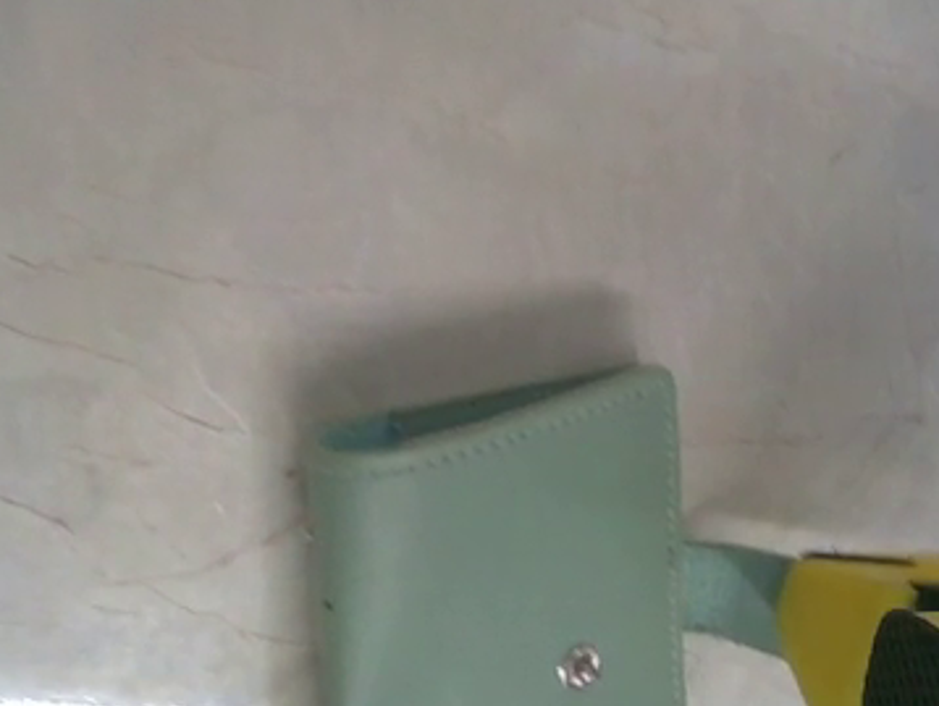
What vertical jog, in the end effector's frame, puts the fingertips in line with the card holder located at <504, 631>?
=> Down 6.8 centimetres
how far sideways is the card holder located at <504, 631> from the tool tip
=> Right 2.7 centimetres
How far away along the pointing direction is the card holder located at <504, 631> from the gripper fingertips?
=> 7.3 centimetres
